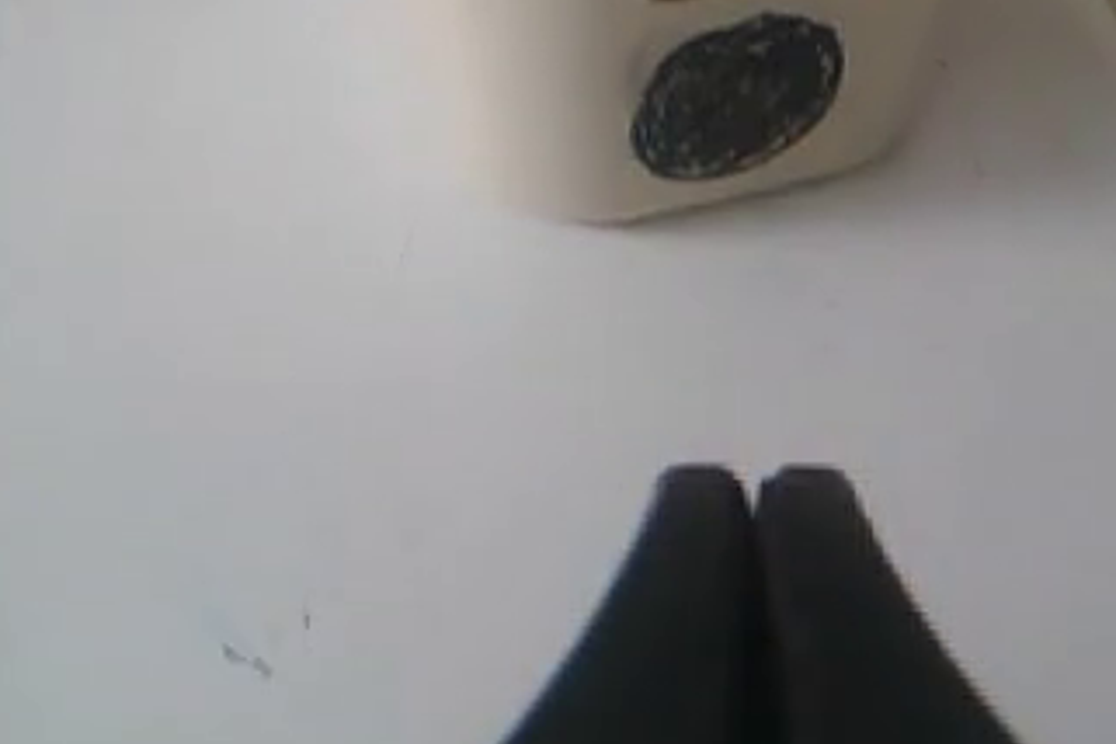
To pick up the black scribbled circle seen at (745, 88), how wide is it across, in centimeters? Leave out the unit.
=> 6.8
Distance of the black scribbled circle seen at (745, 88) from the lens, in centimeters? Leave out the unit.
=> 51.2
